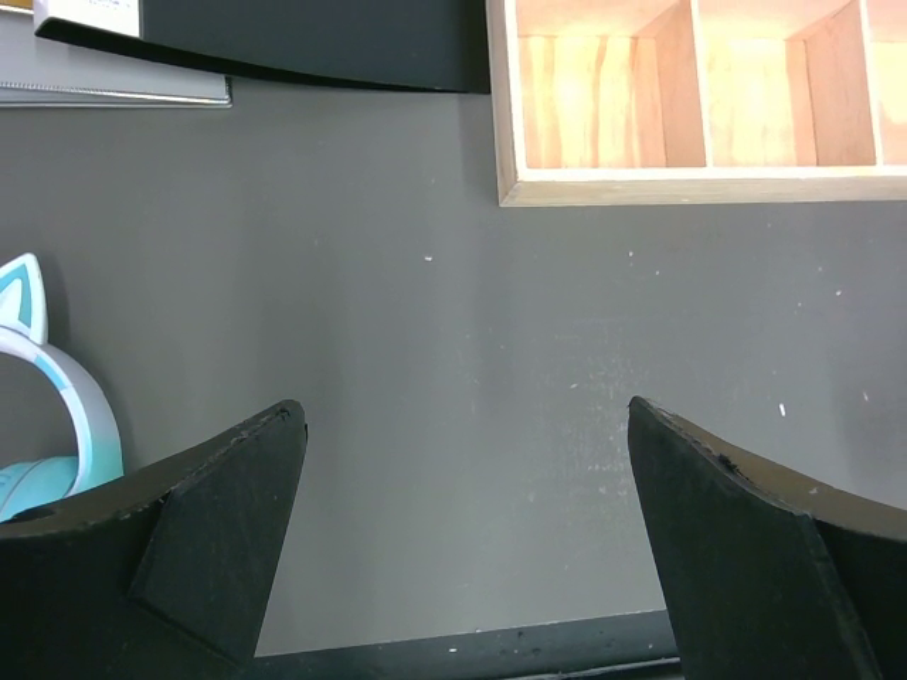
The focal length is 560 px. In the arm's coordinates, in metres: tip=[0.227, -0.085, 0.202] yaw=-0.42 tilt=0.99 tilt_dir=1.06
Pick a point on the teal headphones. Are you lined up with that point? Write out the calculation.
Teal headphones: at (36, 482)
Going straight down, the gripper lands at: (425, 409)
Gap right in the image: about -0.185 m
Gap up in the image: about -0.034 m
Image right, in the arm's axes = (cos(yaw), sin(yaw)) = (cos(-0.42), sin(-0.42)) = (0.913, -0.408)
Image up, in the arm's axes = (-sin(yaw), cos(yaw)) = (0.408, 0.913)
Move = gap right * image right + gap up * image up = -0.185 * (0.913, -0.408) + (-0.034) * (0.408, 0.913) = (-0.183, 0.044) m
New position = tip + move = (0.227, -0.085) + (-0.183, 0.044) = (0.044, -0.041) m
Length of the move = sqrt((-0.183)^2 + 0.044^2) = 0.188 m
Lined up (within 0.02 m)? 0.188 >= 0.02, so no
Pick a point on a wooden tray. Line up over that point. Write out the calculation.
Wooden tray: at (631, 99)
Going straight down, the gripper lands at: (425, 409)
Gap right in the image: about 0.132 m
Gap up in the image: about 0.198 m
Image right, in the arm's axes = (cos(yaw), sin(yaw)) = (cos(-0.42), sin(-0.42)) = (0.913, -0.408)
Image up, in the arm's axes = (-sin(yaw), cos(yaw)) = (0.408, 0.913)
Move = gap right * image right + gap up * image up = 0.132 * (0.913, -0.408) + 0.198 * (0.408, 0.913) = (0.201, 0.127) m
New position = tip + move = (0.227, -0.085) + (0.201, 0.127) = (0.428, 0.042) m
Length of the move = sqrt(0.201^2 + 0.127^2) = 0.238 m
Already lined up (within 0.02 m)? 0.238 >= 0.02, so no
